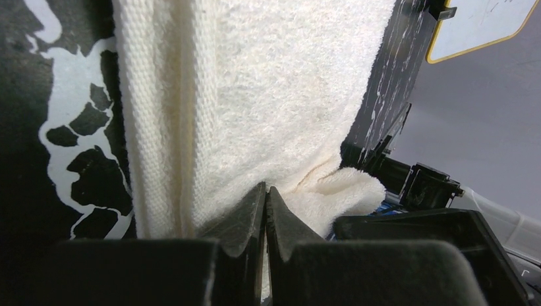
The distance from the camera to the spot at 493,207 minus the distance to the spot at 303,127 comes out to 292 millimetres.
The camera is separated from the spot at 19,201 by 60 millimetres.
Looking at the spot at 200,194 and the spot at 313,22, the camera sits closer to the spot at 200,194.
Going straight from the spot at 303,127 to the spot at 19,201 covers 117 millimetres.
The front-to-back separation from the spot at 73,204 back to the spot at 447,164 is 708 millimetres.
